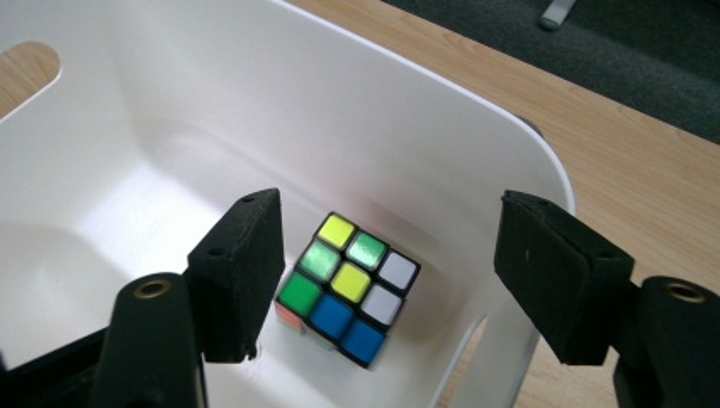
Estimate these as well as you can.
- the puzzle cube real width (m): 0.05
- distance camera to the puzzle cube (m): 0.18
